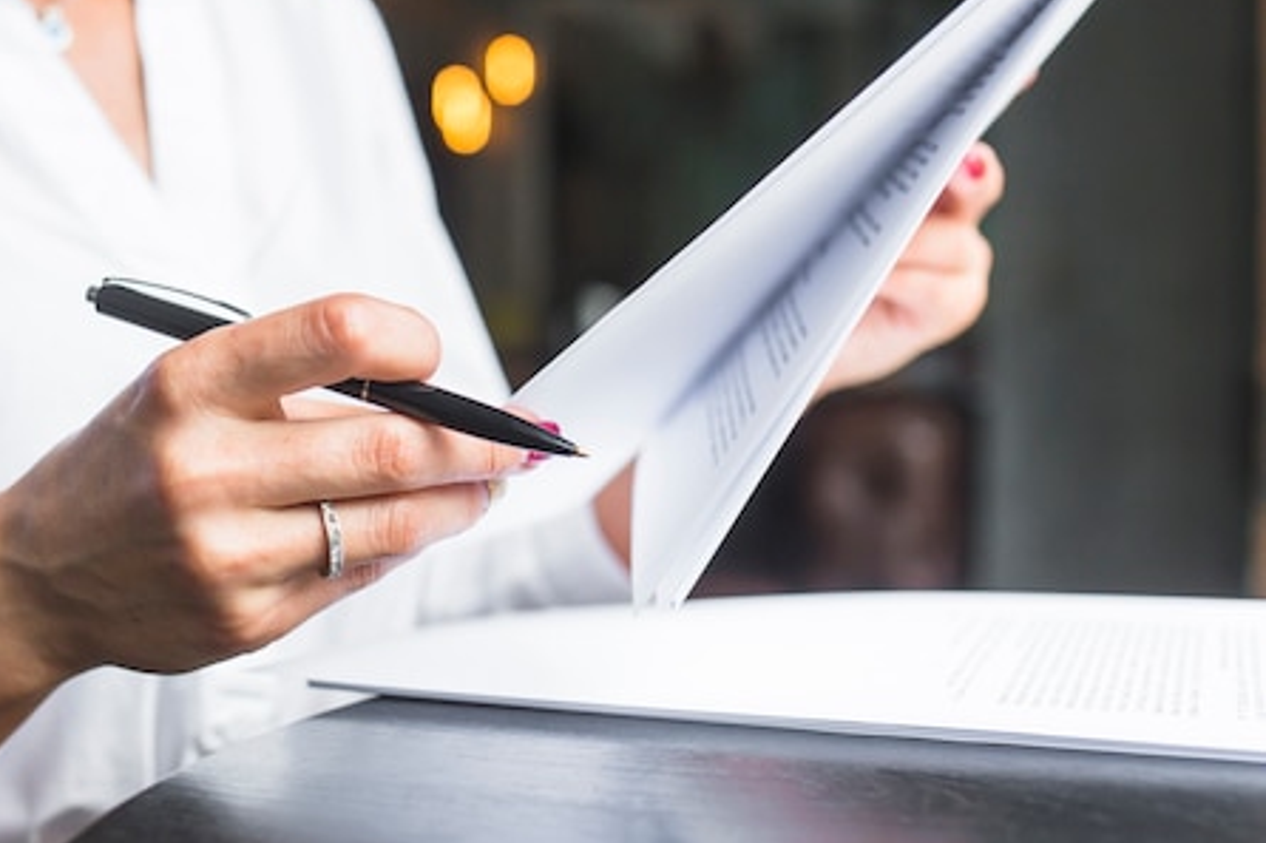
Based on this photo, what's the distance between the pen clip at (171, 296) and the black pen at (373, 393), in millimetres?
~64 mm

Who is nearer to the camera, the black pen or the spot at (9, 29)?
The black pen

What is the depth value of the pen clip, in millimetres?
~725 mm

